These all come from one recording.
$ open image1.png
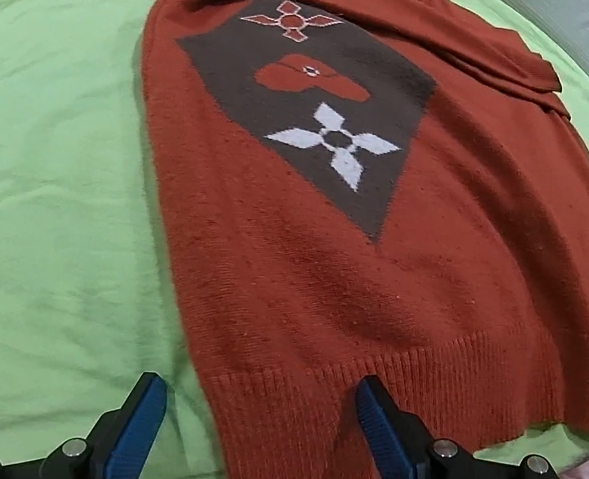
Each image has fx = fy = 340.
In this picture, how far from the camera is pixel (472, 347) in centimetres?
14.9 cm

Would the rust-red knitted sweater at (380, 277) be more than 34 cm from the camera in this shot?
no

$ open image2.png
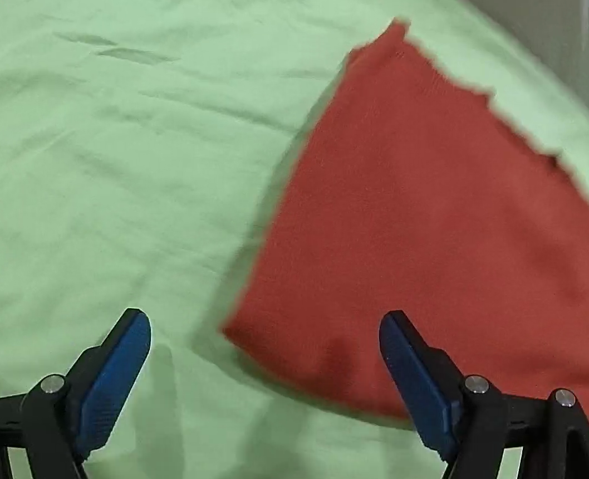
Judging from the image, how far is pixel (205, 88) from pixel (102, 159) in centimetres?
7.6 cm

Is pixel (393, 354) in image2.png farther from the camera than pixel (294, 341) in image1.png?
no

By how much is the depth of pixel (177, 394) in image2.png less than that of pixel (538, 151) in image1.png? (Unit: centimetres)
15.1 cm

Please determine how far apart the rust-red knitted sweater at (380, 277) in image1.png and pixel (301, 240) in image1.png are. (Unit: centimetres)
4.0 cm

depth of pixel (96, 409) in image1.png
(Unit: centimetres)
10.0 cm

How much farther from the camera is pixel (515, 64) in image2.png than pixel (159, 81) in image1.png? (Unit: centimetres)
20.0 cm

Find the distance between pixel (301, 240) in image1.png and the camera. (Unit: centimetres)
14.7 cm

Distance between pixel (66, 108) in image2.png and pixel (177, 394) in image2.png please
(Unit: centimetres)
15.5 cm

